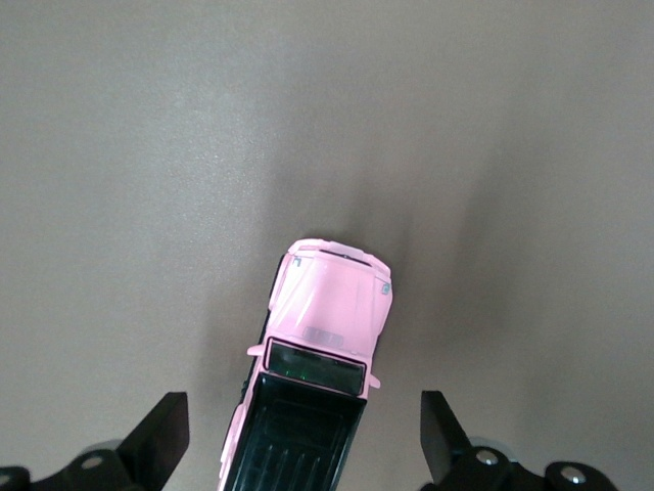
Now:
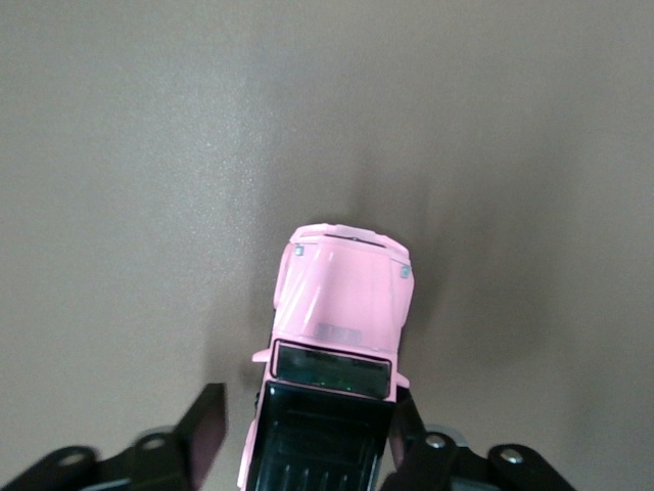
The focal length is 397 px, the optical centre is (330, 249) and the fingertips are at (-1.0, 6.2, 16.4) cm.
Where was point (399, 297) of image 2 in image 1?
[378, 310]
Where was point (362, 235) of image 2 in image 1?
[352, 253]
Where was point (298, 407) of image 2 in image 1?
[285, 396]
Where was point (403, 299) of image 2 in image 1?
[381, 311]
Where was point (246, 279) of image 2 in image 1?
[240, 279]
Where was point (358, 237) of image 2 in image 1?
[348, 255]
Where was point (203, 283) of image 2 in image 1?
[200, 279]
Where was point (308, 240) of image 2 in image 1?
[305, 254]
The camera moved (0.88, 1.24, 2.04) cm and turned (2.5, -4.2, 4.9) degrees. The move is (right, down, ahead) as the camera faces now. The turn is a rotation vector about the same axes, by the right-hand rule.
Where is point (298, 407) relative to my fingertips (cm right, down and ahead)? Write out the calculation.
In image 1: (285, 396)
Lens distortion: small
Corrected for the turn = (285, 396) rotated by (-2.5, 4.2, -4.9) degrees = (327, 417)
Parallax in x = 327 - 298 = 29 px
Pixels from centre = 327 - 330 = -3 px
Depth = (focal length * move right - pixels from centre * move ahead) / parallax = (397 * 0.88 - (-3) * 2.04) / 29 = (349.36 - (-6.12)) / 29 = 355.48 / 29 = 12.3 cm
Right of the camera = (x - centre x) * depth / focal length = (298 - 330) * 12.3 / 397 = -1.0 cm
Down from the camera = (y - centre y) * depth / focal length = (407 - 249) * 12.3 / 397 = 4.9 cm
Offset = (right, down, depth) - fingertips = (-1.0, 4.9, 12.3) - (-1.0, 6.2, 16.4) = (0.0, -1.3, -4.1) cm
Would the fingertips close on that exact spot? maybe
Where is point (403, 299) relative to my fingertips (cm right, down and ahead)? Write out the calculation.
In image 1: (381, 311)
Lens distortion: small
Corrected for the turn = (381, 311) rotated by (-2.5, 4.2, -4.9) degrees = (417, 324)
Parallax in y = 324 - 299 = 25 px
Pixels from centre = 324 - 249 = 75 px
Depth = (focal length * move down - pixels from centre * move ahead) / parallax = (397 * 1.24 - 75 * 2.04) / 25 = (492.28 - 153) / 25 = 339.28 / 25 = 13.6 cm
Right of the camera = (x - centre x) * depth / focal length = (403 - 330) * 13.6 / 397 = 2.5 cm
Down from the camera = (y - centre y) * depth / focal length = (299 - 249) * 13.6 / 397 = 1.7 cm
Offset = (right, down, depth) - fingertips = (2.5, 1.7, 13.6) - (-1.0, 6.2, 16.4) = (3.5, -4.5, -2.8) cm
Would the fingertips close on that exact spot? no
